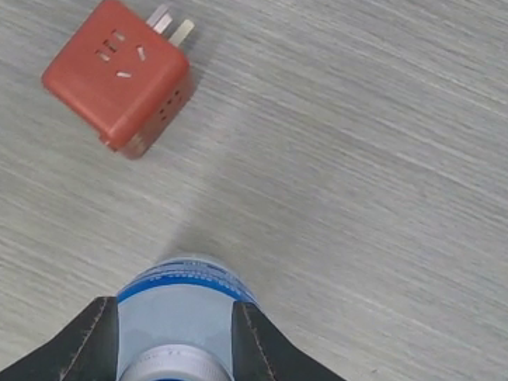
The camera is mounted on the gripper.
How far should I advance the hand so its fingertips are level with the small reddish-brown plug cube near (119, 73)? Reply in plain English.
15.8 cm from the fingertips.
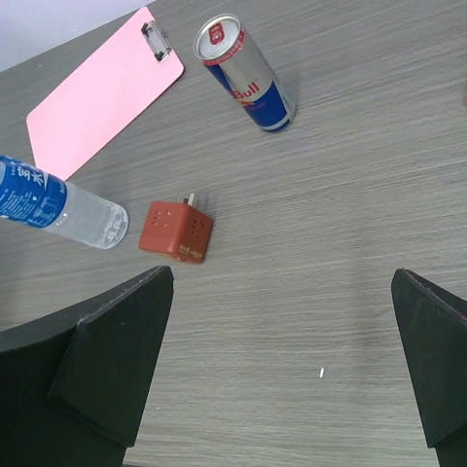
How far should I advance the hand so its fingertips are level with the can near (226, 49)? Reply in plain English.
26.7 cm from the fingertips.
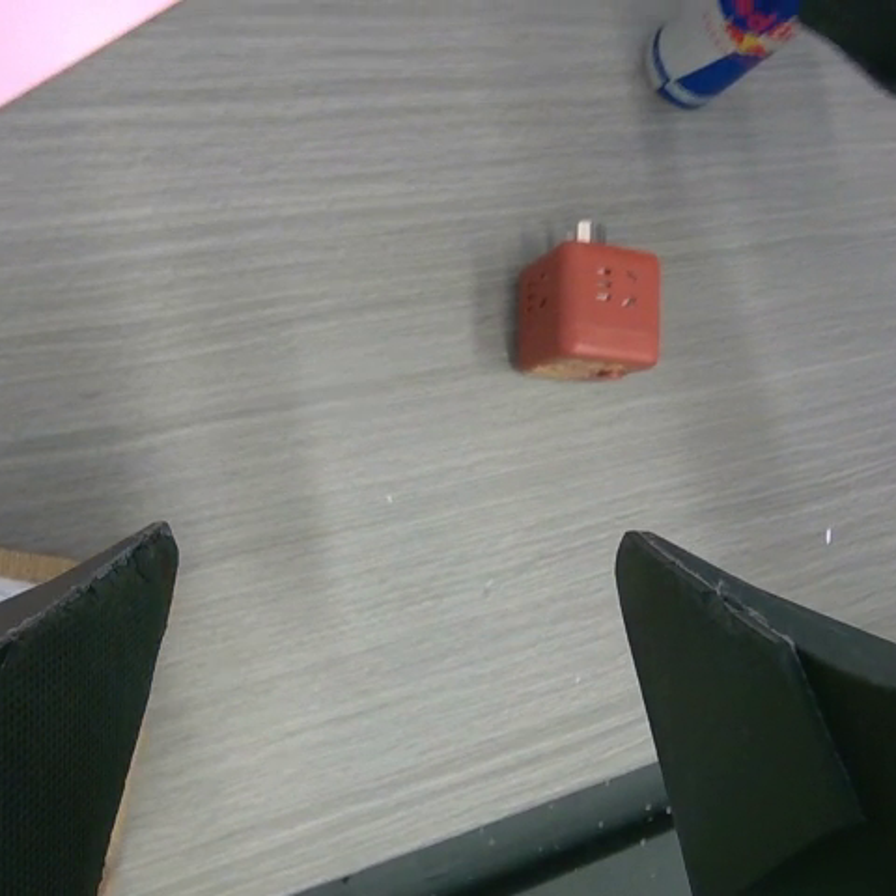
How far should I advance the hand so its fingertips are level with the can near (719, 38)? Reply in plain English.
32.7 cm from the fingertips.
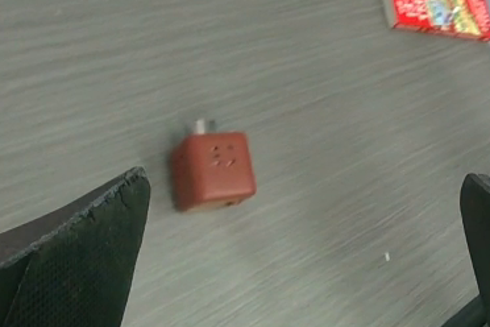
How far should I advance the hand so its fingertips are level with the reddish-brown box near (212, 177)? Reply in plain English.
15.2 cm from the fingertips.
